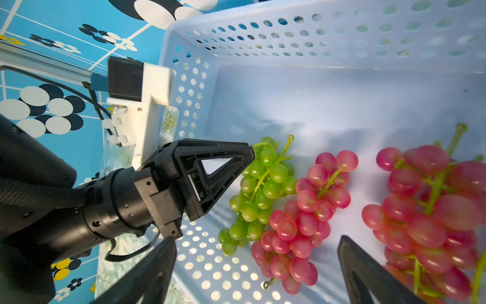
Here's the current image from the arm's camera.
From the gripper's perspective, how far above or below its aim is the basket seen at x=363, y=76?
A: 2.9 inches up B: 2.9 inches down
-> A: 2.9 inches up
How far does the basket sit to either side of the jaws?
A: 4.1 inches left B: 4.1 inches right
-> B: 4.1 inches right
Would the gripper still be short of the basket after advancing 7.8 inches in the direction it points?
A: No B: Yes
-> A: No
